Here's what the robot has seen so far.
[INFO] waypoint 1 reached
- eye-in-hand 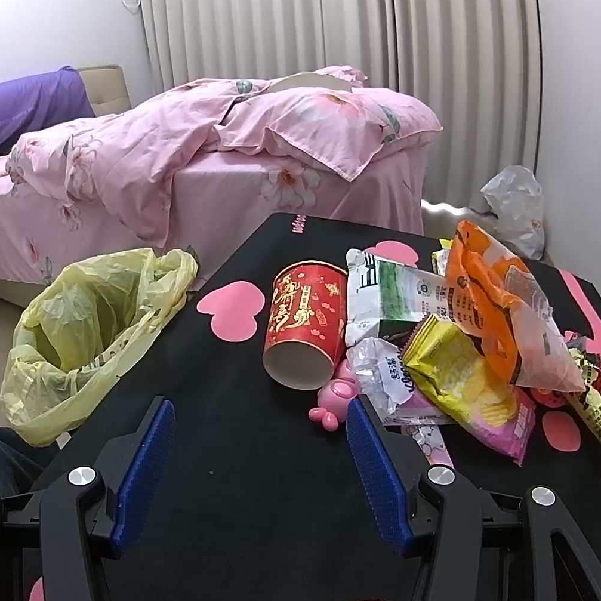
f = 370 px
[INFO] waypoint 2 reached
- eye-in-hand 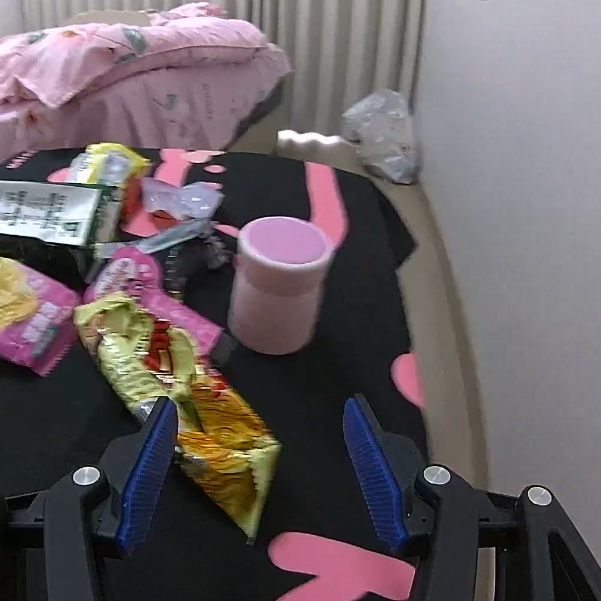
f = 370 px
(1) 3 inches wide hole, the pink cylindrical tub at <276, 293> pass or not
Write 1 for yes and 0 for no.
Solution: 1
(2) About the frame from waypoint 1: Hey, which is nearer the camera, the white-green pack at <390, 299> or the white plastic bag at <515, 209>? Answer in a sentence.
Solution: Between the white plastic bag at <515, 209> and the white-green pack at <390, 299>, the nearer to the camera turns out to be the white-green pack.
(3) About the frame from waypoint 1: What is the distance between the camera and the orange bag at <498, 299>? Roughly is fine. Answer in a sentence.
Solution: Seen from the camera, the orange bag at <498, 299> lies at a depth of 8 inches.
